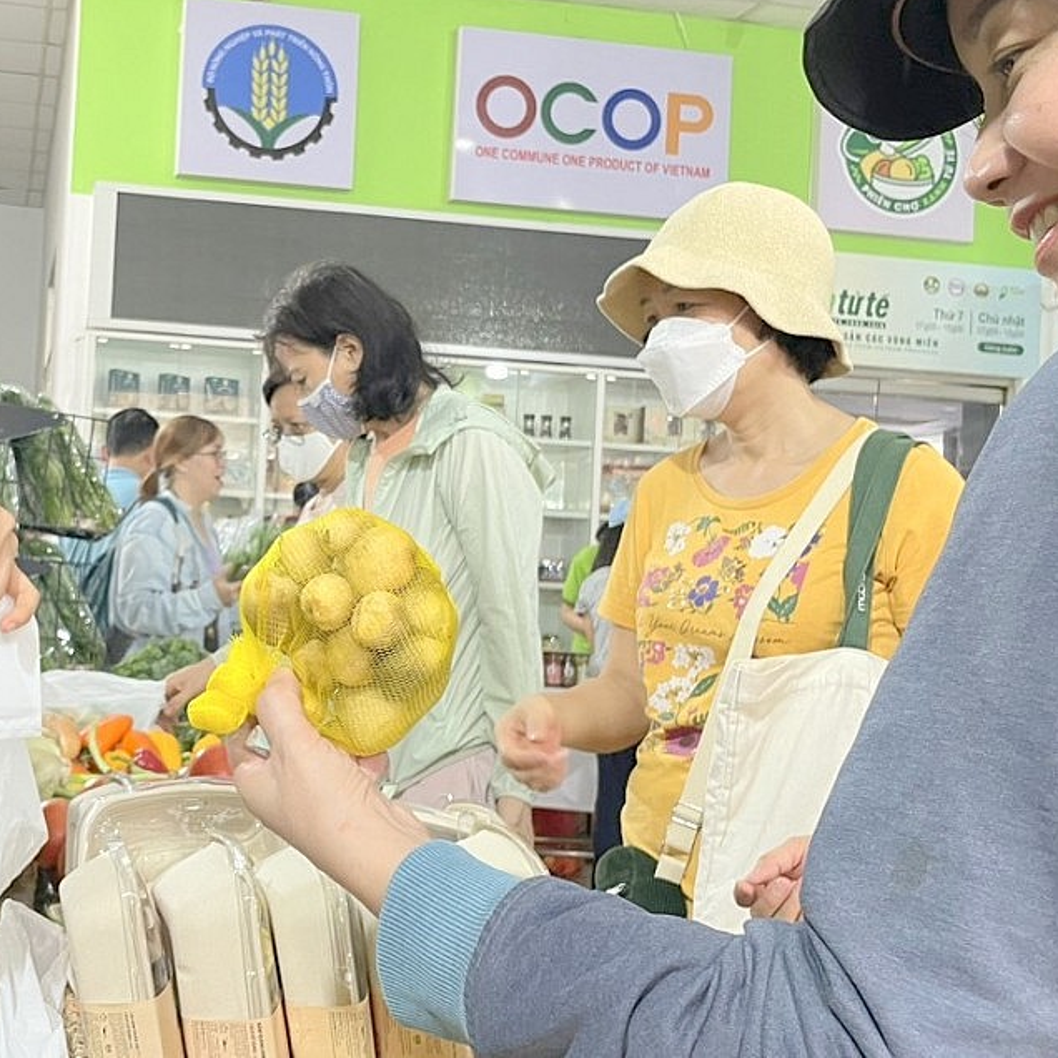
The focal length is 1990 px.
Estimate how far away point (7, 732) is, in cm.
120.1
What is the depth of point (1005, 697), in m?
0.829
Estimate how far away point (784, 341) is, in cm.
182.8
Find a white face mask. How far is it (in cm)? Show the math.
Position in the image: (694, 363)
Endpoints: (647, 335), (732, 390)
Size in pixels = sqrt((732 - 647)**2 + (390 - 335)**2) = 101 px
True size ~ 9.3 cm
Depth = focal length * true size / size in pixels = 1990 * 9.3 / 101 = 183.2 cm
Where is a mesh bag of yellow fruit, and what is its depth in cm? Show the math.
Position in the image: (340, 632)
Endpoints: (195, 726), (438, 569)
Size in pixels = sqrt((438 - 195)**2 + (726 - 569)**2) = 289 px
True size ~ 18.3 cm
Depth = focal length * true size / size in pixels = 1990 * 18.3 / 289 = 126.0 cm
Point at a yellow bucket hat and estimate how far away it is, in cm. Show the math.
Position in the image: (739, 263)
Endpoints: (613, 271), (834, 270)
Size in pixels = sqrt((834 - 613)**2 + (271 - 270)**2) = 221 px
True size ~ 20.6 cm
Depth = focal length * true size / size in pixels = 1990 * 20.6 / 221 = 185.5 cm
